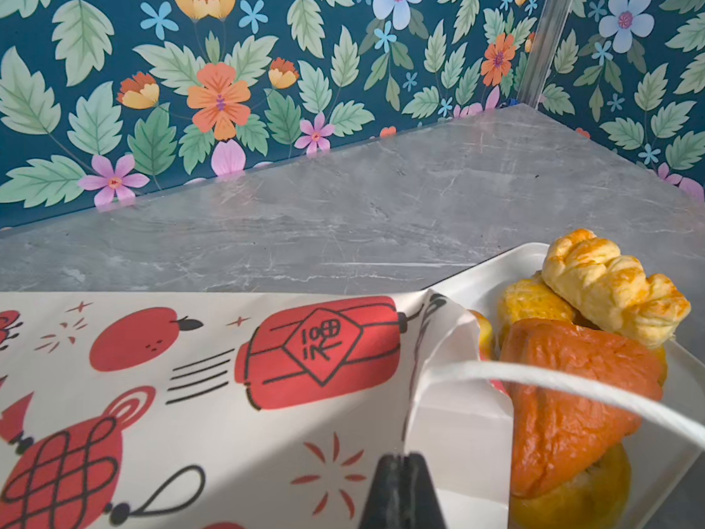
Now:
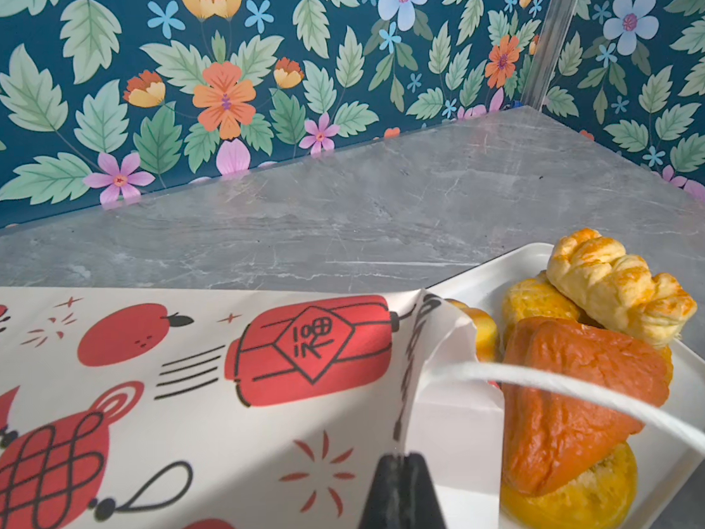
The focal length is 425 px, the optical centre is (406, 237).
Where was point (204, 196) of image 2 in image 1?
[199, 198]
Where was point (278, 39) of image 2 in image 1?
[272, 39]
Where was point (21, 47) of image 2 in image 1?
[13, 49]
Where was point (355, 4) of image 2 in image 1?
[349, 3]
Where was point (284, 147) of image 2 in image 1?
[280, 147]
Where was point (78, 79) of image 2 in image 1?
[71, 81]
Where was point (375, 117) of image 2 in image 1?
[371, 116]
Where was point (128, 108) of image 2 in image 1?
[121, 109]
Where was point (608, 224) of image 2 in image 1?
[603, 223]
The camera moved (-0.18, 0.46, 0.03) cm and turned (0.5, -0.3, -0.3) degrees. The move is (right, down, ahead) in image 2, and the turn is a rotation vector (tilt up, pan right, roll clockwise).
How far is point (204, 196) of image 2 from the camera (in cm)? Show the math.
Match in image 1: (199, 198)
Lens distortion: small
Corrected for the turn = (199, 198) rotated by (-0.5, 0.3, 0.3) degrees = (202, 201)
Disparity in y = 201 - 196 = 5 px, too small to triangulate
Depth by eye ≈ 46.5 cm
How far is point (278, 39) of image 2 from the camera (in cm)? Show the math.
Match in image 1: (272, 39)
Lens distortion: small, but non-square pixels can throw off triangulation
Depth by eye ≈ 49.0 cm
